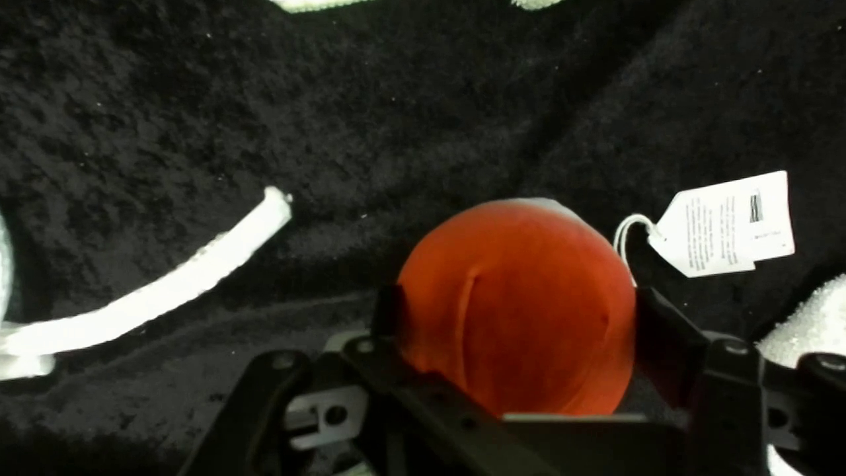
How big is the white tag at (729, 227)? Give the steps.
Physical size ≈ 5.1 cm
Edges: (650, 244), (789, 215)
Size in pixels = √((789 − 650)² + (244 − 215)²) = 142 px
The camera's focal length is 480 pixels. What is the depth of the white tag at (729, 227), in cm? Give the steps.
Distance from the camera = focal length × physical size ÷ size in pixels = 480 × 5.1 ÷ 142 = 17.2 cm
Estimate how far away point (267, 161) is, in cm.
19.1
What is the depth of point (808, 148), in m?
0.177
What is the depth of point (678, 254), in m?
0.187
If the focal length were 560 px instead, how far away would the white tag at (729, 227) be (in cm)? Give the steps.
Distance from the camera = focal length × physical size ÷ size in pixels = 560 × 5.1 ÷ 142 = 20.1 cm
